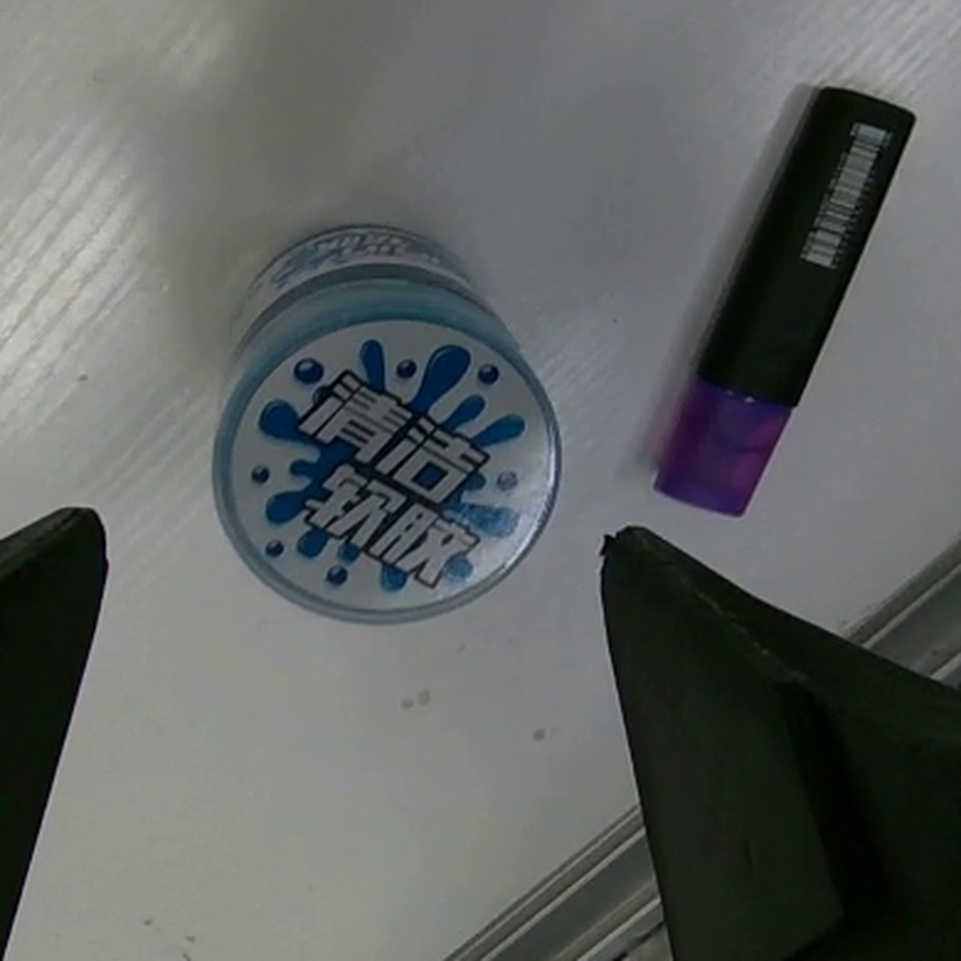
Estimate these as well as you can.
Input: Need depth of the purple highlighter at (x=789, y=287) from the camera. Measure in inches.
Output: 9.0
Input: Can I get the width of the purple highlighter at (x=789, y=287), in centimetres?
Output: 2.5
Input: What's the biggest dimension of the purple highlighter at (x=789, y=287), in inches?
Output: 4.1
